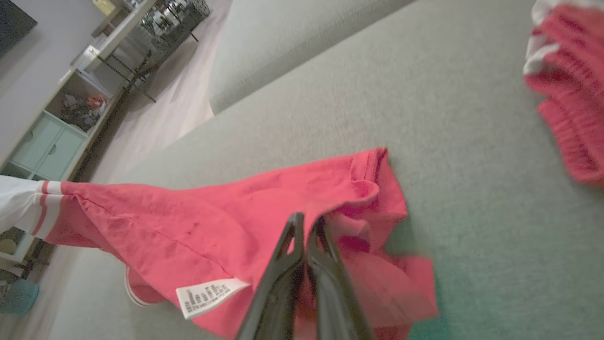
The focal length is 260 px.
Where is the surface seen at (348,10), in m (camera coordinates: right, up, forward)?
(0.084, 0.286, 0.495)

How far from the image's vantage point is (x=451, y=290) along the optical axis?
0.149 m

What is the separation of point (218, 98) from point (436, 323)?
611 mm

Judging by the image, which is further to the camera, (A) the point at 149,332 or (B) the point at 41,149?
(B) the point at 41,149

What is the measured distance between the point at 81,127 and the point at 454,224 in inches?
111.26

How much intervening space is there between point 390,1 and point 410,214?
442 millimetres

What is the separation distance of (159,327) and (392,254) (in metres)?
0.256

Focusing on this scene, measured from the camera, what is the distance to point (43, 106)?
6.132 ft

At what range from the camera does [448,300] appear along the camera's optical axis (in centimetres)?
14.7

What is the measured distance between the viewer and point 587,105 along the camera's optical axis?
0.138m

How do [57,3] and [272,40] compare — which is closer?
[272,40]

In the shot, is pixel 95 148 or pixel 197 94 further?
pixel 95 148

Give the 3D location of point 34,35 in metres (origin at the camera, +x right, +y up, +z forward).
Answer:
(-2.293, 1.162, 2.215)

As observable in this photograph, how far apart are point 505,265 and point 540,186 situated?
0.174 ft

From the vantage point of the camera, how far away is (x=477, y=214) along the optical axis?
0.161m

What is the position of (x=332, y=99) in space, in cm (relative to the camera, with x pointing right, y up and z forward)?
(3.4, 7.7, 29.8)

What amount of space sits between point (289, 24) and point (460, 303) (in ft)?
1.871

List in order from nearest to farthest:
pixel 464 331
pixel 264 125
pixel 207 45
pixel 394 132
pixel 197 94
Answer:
1. pixel 464 331
2. pixel 394 132
3. pixel 264 125
4. pixel 197 94
5. pixel 207 45

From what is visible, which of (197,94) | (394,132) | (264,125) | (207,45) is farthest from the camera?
(207,45)

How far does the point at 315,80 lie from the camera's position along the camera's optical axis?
1.125ft

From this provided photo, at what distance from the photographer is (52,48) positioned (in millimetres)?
2318

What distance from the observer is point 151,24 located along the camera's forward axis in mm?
2701

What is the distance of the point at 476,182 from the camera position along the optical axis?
0.561 ft
